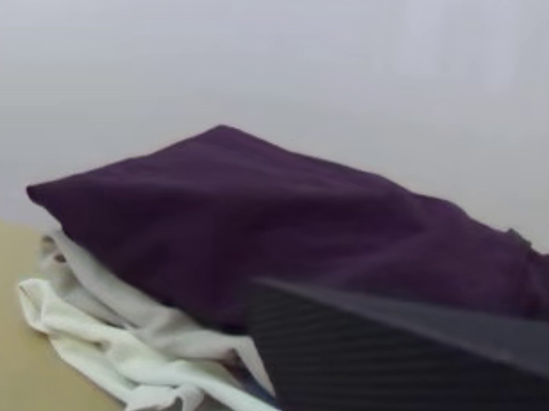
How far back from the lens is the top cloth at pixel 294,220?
13.2 inches
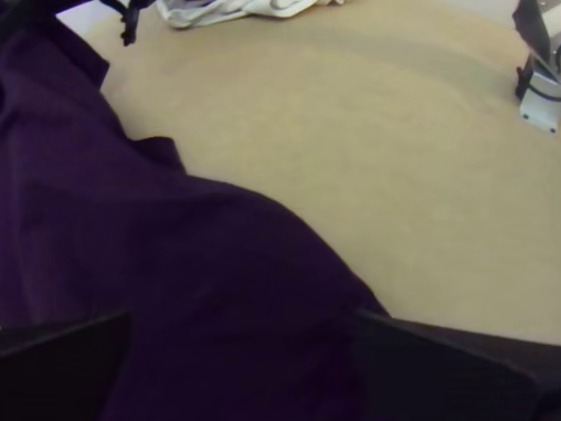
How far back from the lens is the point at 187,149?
13.4 inches
